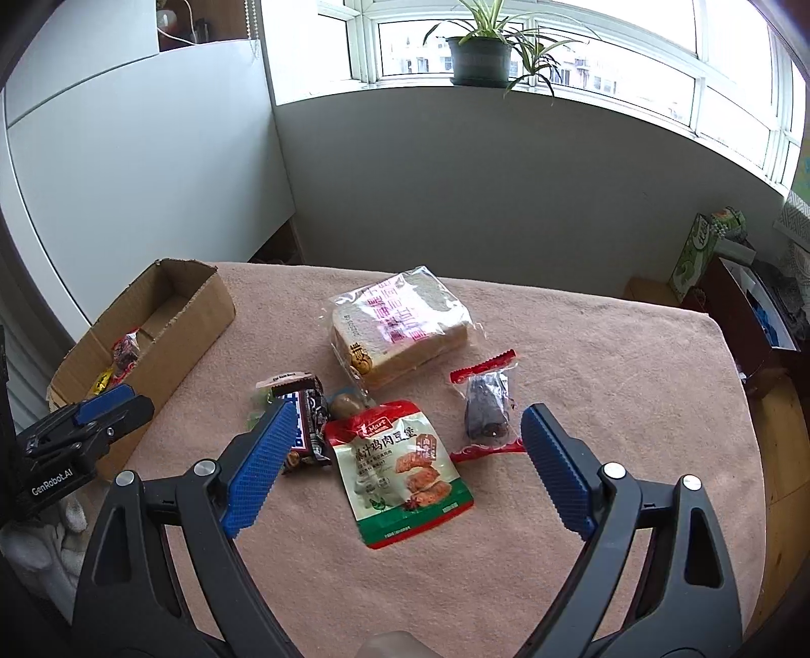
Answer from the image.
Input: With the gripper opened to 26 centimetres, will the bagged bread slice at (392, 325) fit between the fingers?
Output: yes
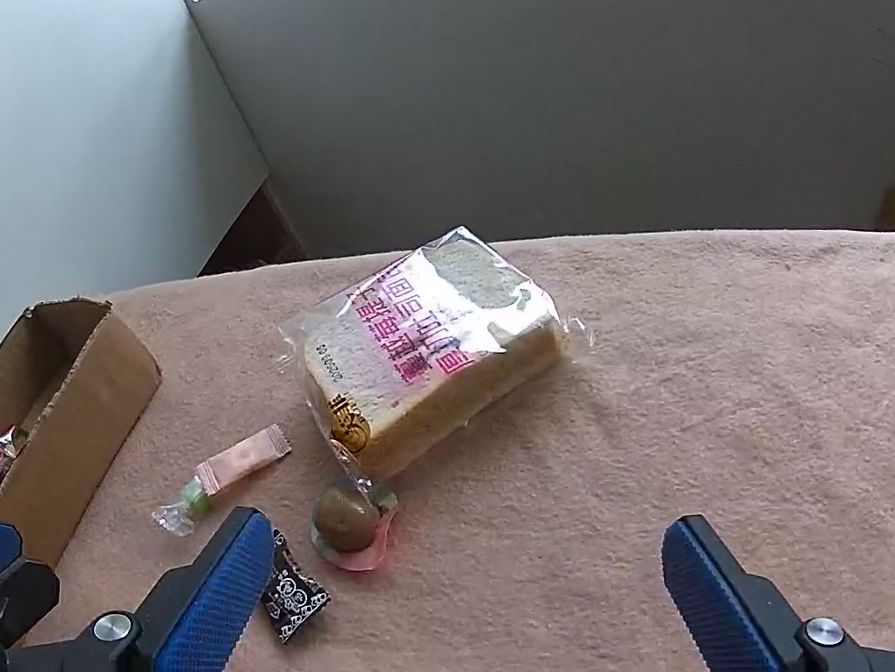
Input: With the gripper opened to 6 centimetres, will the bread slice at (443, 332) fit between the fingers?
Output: no
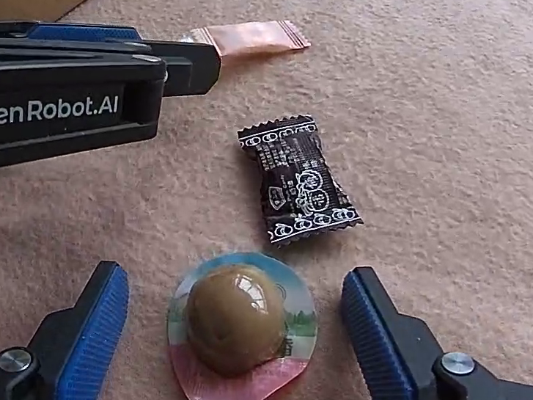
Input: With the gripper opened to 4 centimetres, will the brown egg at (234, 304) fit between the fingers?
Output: yes
